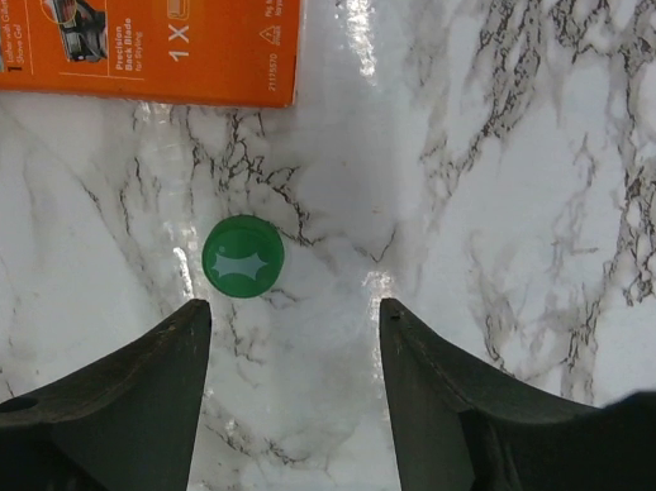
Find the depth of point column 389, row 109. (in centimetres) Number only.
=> 17.6
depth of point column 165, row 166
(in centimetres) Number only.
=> 18.0
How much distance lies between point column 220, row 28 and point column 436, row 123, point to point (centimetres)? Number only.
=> 8.0
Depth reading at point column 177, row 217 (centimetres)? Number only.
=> 18.6
